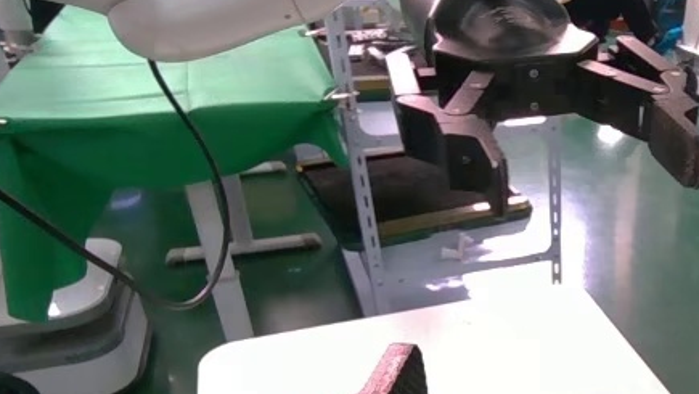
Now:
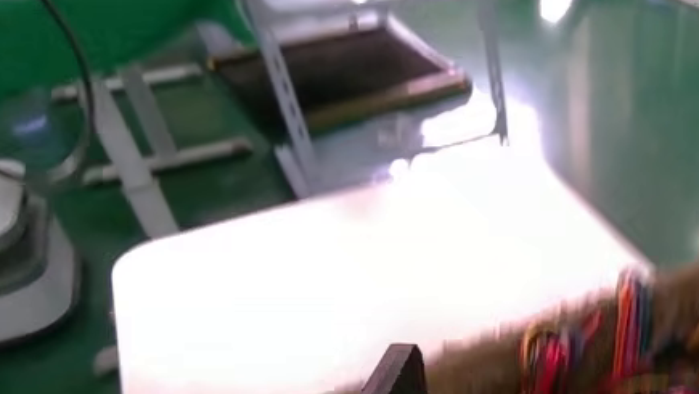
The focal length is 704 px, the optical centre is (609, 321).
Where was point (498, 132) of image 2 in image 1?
[551, 257]
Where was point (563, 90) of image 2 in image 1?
[612, 213]
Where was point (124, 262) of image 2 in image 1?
[210, 358]
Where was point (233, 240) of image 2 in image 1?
[309, 347]
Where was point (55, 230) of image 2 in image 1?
[135, 305]
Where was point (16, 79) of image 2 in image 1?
[139, 181]
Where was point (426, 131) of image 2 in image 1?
[486, 248]
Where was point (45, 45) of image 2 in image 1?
[169, 155]
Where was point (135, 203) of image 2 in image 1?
[216, 293]
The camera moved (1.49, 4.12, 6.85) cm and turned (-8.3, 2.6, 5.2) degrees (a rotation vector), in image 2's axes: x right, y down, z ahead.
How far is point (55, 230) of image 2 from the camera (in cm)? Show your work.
In image 1: (135, 305)
Lens distortion: too large to triangulate
Depth by eye ≈ 188.8 cm
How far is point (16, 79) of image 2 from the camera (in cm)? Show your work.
In image 1: (139, 181)
Lens distortion: too large to triangulate
Depth by eye ≈ 120.4 cm
